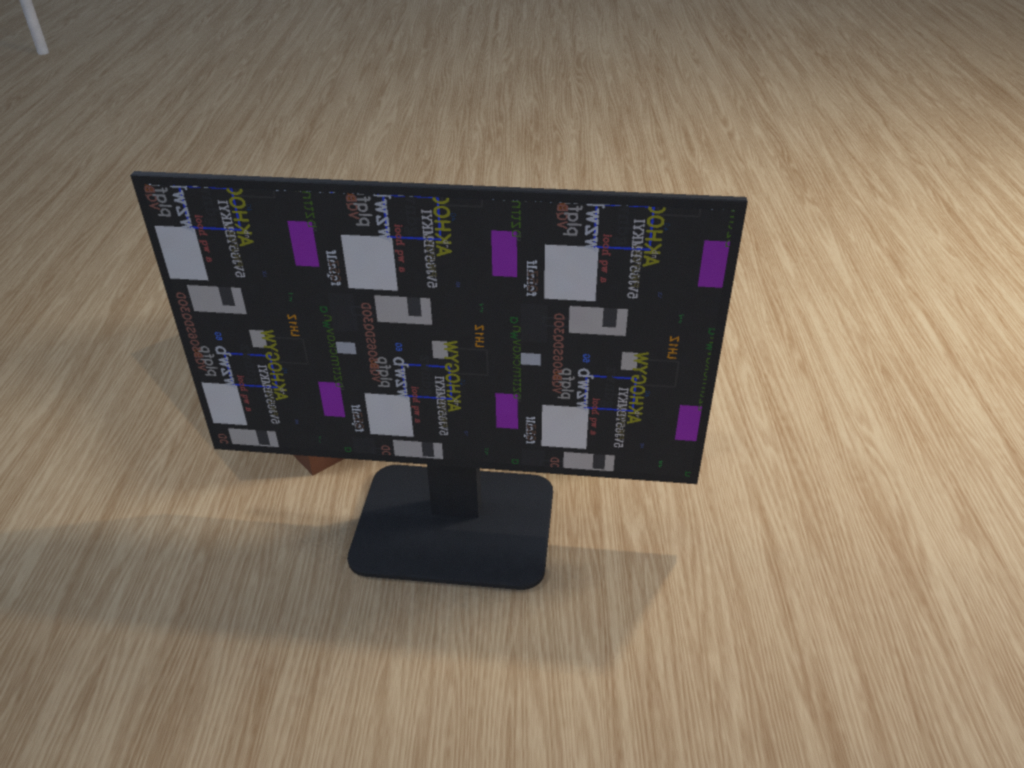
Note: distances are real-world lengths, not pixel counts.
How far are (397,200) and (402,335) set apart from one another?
0.143 meters

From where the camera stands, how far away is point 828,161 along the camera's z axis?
69.31 inches

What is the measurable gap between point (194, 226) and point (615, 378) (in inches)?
16.30

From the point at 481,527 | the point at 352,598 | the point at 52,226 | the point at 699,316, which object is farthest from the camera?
the point at 52,226

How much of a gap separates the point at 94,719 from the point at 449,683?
335 millimetres

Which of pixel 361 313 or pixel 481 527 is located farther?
pixel 481 527

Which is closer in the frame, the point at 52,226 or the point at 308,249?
the point at 308,249

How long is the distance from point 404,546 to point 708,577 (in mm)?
336

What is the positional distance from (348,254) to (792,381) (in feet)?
2.279

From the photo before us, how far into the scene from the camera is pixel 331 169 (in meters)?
1.751

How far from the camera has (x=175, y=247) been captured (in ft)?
2.600

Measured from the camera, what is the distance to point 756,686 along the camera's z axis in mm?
831

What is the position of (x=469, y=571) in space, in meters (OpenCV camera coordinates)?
(-0.046, 0.203, 0.931)

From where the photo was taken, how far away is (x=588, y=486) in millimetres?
1043

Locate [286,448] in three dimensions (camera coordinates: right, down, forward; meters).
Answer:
(-0.247, 0.071, 0.942)

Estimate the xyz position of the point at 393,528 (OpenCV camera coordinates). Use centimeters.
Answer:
(-13.5, 16.5, 98.0)

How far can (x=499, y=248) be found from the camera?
2.477 ft

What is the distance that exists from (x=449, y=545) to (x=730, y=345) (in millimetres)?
551

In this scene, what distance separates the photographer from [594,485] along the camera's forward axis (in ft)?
3.428

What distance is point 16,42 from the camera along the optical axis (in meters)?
2.421

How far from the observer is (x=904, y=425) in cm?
112.5

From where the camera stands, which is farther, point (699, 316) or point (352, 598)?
point (352, 598)

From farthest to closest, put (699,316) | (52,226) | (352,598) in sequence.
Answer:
(52,226) → (352,598) → (699,316)
